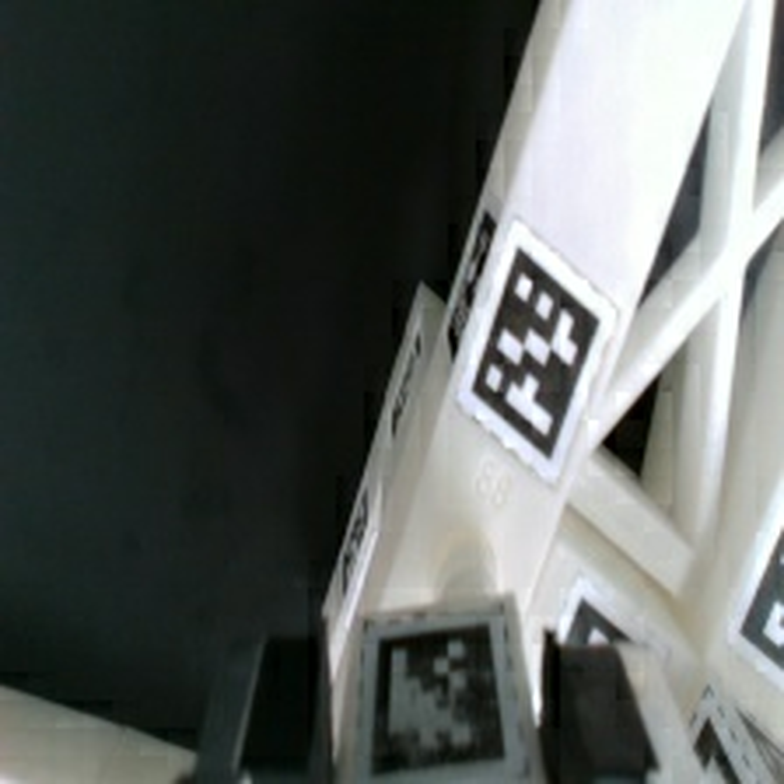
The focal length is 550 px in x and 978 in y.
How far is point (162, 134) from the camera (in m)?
0.208
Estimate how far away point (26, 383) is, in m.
0.224
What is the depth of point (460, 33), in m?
0.202
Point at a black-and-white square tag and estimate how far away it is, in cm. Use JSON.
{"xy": [544, 334], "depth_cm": 12.1}
